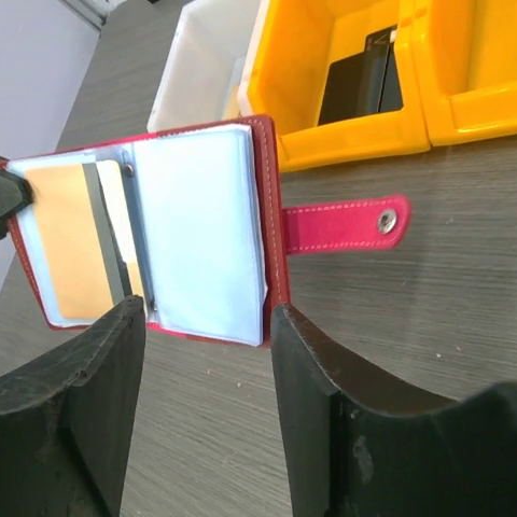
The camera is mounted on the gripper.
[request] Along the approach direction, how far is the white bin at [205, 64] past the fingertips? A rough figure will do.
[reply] That'd be 0.37 metres.
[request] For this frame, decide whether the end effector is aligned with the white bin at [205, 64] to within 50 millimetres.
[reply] no
